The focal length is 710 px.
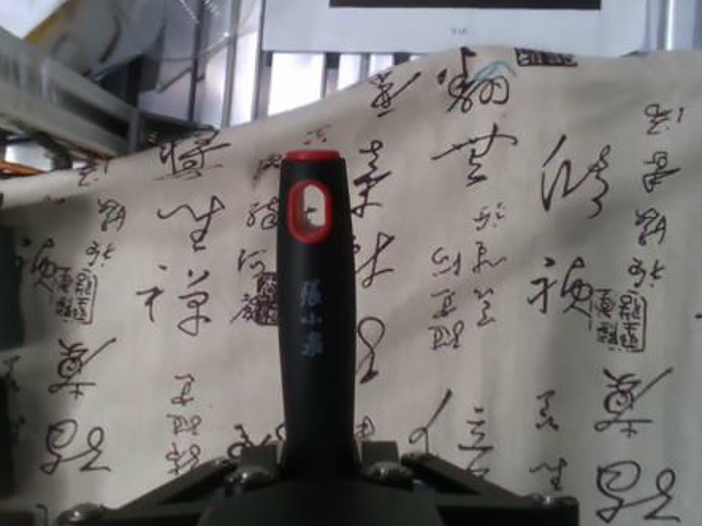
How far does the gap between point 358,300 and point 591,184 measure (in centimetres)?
13.8

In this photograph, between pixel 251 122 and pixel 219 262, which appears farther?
pixel 219 262

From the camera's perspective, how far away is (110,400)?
16.22 inches

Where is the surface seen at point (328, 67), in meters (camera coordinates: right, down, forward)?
(-0.013, -0.113, 0.414)

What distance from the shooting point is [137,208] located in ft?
1.38

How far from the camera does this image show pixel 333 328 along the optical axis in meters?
0.15

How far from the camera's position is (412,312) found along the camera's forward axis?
0.39 metres

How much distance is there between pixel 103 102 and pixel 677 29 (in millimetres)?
306

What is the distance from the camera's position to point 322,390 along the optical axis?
0.15 m

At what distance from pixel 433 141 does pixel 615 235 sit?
10.9cm

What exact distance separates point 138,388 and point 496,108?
256mm

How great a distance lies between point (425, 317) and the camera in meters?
0.39

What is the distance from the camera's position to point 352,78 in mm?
412

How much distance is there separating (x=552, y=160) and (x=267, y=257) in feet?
0.55

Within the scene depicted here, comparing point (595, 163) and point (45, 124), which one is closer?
point (45, 124)

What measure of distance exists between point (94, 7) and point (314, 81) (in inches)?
4.97

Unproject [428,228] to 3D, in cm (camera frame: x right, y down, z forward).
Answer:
(4.3, -1.9, 39.3)

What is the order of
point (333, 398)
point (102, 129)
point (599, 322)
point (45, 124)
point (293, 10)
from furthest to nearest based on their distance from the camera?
1. point (293, 10)
2. point (599, 322)
3. point (102, 129)
4. point (45, 124)
5. point (333, 398)

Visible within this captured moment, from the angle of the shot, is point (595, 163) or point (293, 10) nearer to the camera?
point (595, 163)

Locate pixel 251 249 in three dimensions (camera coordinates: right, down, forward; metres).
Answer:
(-0.057, -0.008, 0.407)

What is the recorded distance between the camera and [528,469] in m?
0.38

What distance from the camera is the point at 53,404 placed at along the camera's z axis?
418 millimetres

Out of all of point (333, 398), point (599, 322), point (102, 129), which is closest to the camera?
point (333, 398)
